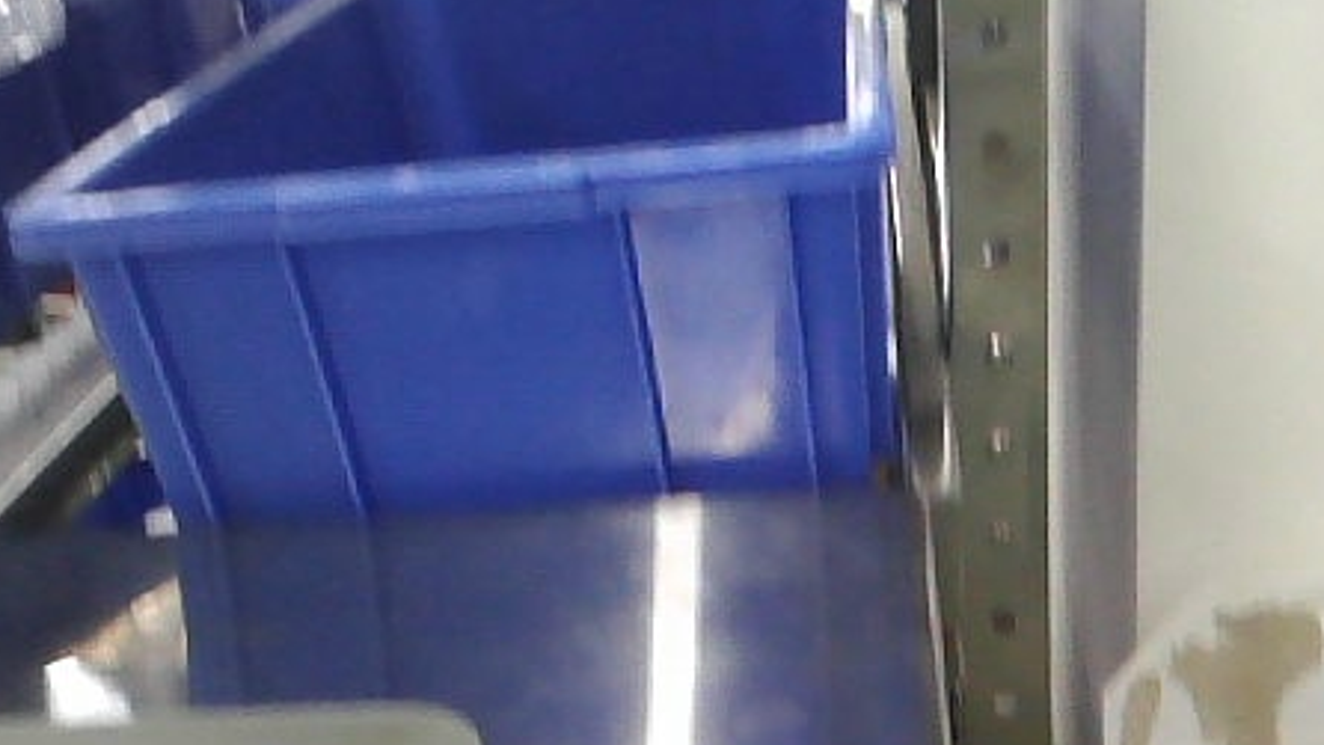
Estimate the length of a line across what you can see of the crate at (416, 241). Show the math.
Real size: about 31.8 cm
Endpoints: (75, 266), (884, 208)
Apparent size = sqrt((884 - 75)^2 + (266 - 208)^2) = 811 px
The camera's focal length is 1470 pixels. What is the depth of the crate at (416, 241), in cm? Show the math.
Distance = focal length * real size / apparent size = 1470 * 31.8 / 811 = 57.6 cm
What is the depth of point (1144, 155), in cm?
73.4
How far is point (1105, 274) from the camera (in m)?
0.803
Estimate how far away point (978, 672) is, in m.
0.765
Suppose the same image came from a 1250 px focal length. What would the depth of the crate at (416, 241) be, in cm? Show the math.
Distance = focal length * real size / apparent size = 1250 * 31.8 / 811 = 49.0 cm
